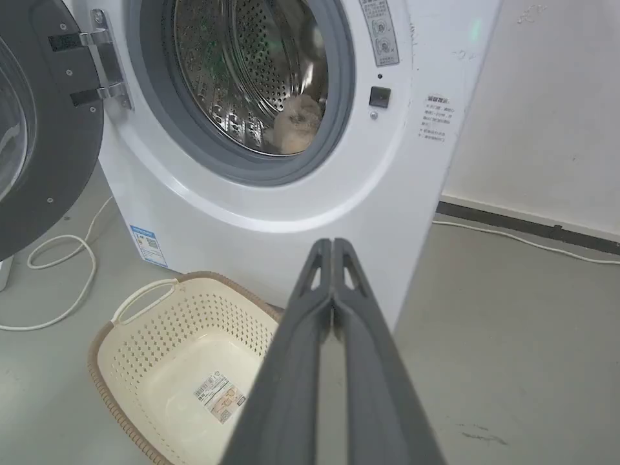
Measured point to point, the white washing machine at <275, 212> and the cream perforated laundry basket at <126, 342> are 33.0 centimeters apart.
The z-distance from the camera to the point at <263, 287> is 65.8 centimeters.
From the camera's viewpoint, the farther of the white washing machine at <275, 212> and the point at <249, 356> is the point at <249, 356>.
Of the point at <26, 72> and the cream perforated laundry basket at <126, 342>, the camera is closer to the point at <26, 72>.
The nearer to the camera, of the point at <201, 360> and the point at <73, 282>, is the point at <201, 360>.
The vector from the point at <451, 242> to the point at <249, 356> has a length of 63.4 centimeters.
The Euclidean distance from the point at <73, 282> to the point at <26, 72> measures 54.2 centimeters.
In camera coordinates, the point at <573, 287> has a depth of 76.8 centimeters.
